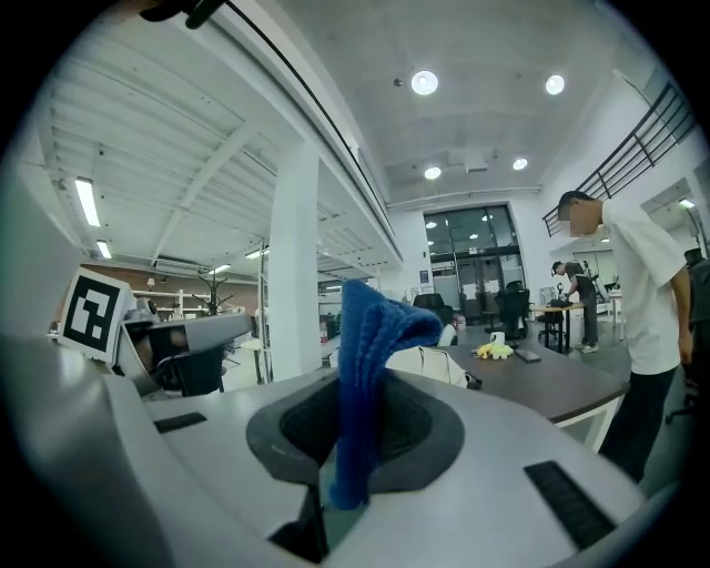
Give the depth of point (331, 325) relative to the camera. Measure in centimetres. approximately 174.1 centimetres
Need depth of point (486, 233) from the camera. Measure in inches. approximately 207.8 inches
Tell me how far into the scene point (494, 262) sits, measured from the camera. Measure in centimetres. approximately 512.1 centimetres
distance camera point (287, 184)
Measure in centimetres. approximately 102.3 centimetres
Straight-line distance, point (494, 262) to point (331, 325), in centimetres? approximately 636.3 centimetres
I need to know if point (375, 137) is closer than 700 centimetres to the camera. yes
